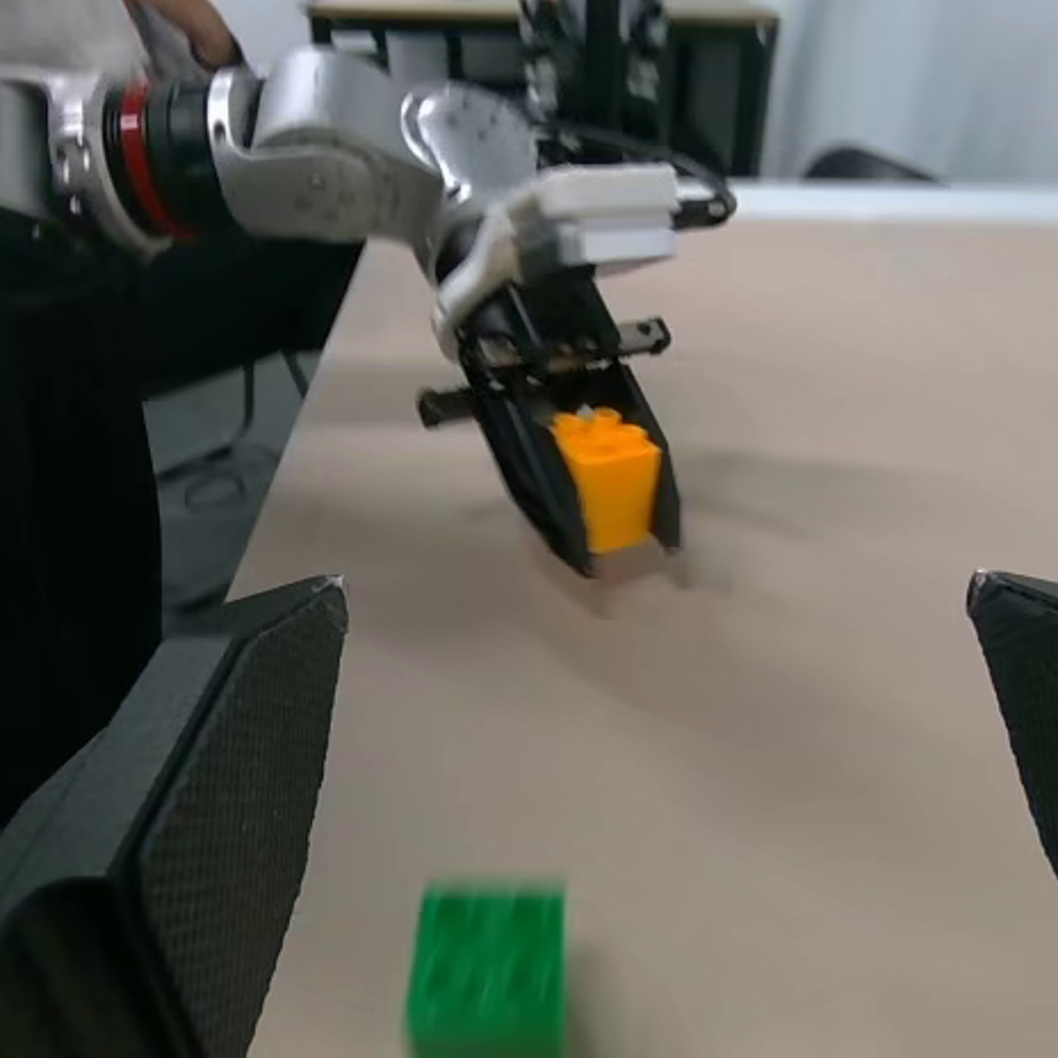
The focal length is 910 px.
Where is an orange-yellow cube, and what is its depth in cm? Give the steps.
Location: (609, 477)
Edge pixels: (596, 409), (638, 544)
Span in the image = √((638 - 596)² + (544 - 409)²) = 141 px
Physical span ≈ 4.9 cm
Distance = focal length · physical span / span in the image = 910 · 4.9 / 141 = 31.6 cm
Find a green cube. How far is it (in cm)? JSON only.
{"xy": [484, 997], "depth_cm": 16.5}
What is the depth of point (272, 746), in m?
0.078
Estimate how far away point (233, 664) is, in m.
0.073
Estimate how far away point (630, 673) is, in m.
0.288
